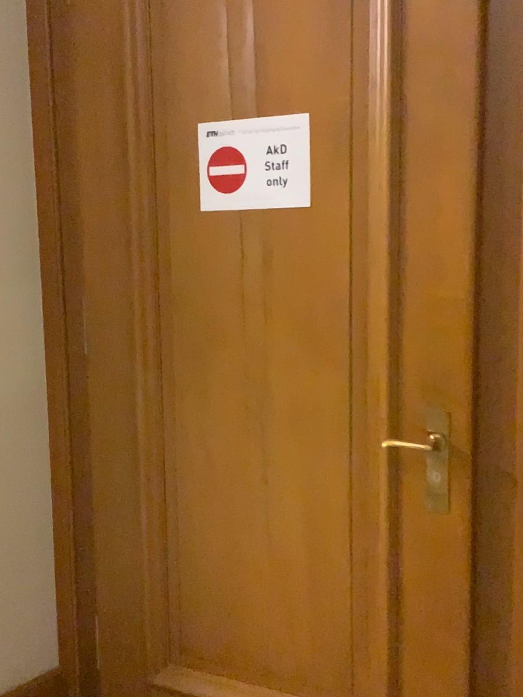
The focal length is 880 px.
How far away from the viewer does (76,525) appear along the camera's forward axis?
2.54m

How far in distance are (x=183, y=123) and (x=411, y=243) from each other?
65 cm

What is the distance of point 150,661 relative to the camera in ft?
7.97

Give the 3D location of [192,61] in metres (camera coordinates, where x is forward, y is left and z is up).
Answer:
(2.13, 0.17, 0.70)

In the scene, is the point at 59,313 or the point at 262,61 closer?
the point at 262,61

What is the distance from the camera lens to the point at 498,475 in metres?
1.95

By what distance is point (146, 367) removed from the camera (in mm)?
2287

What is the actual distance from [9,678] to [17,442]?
26.3 inches

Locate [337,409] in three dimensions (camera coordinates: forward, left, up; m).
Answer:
(2.07, -0.18, -0.14)

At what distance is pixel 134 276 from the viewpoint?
7.43 ft

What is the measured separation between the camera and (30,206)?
2.39 metres

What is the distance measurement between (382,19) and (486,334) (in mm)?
714

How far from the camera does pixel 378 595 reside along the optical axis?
2.08 m

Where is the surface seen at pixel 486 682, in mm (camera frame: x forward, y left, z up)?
(2024, -513, -763)

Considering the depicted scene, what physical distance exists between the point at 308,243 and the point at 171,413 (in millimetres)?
590

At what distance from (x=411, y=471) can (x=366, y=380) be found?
23cm

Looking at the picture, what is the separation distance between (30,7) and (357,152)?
1.02 m

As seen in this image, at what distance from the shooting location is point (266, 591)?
2234mm

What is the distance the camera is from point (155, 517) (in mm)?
2345
